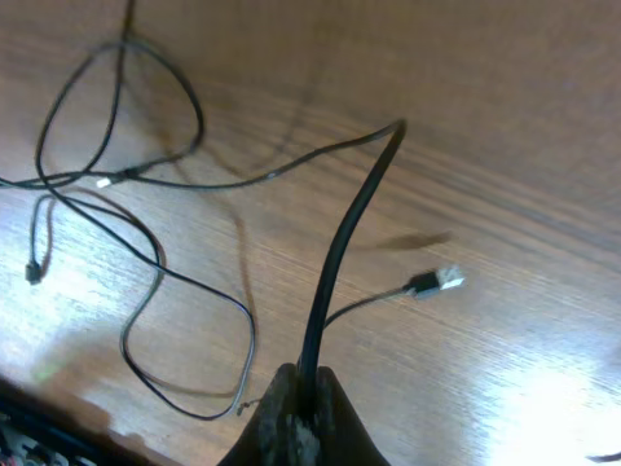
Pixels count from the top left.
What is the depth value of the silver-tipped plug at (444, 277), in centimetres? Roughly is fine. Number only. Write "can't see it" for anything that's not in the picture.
28

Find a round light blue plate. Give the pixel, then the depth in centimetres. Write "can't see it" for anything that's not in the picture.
can't see it

